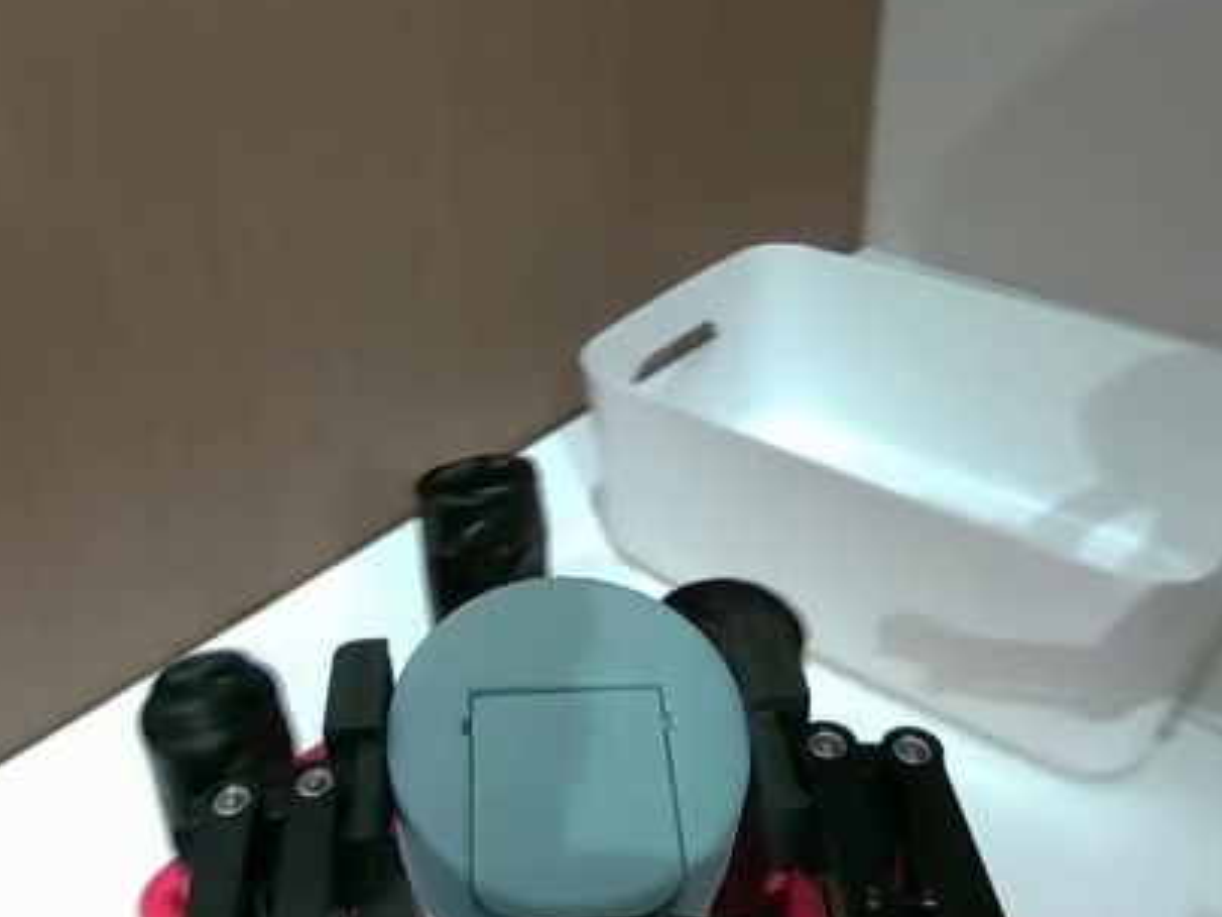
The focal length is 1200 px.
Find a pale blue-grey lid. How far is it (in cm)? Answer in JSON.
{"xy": [548, 785], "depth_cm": 16.1}
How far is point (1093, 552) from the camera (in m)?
0.62
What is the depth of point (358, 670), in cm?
17.4
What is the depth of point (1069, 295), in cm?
86.3
